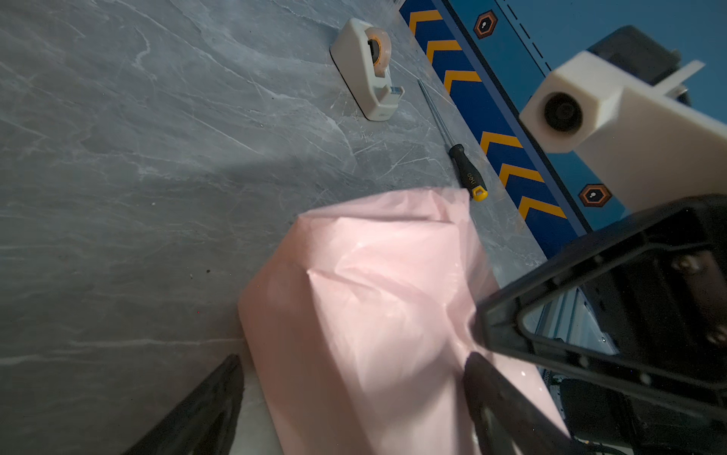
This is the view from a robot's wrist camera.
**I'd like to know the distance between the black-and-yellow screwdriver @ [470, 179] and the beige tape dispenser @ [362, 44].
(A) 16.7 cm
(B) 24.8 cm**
(B)

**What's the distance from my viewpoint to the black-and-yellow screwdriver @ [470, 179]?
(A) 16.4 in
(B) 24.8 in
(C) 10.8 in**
(A)

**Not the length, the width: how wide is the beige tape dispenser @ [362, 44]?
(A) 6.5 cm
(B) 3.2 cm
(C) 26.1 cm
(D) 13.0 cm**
(A)

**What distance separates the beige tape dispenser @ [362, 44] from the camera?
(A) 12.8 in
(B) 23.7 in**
(A)

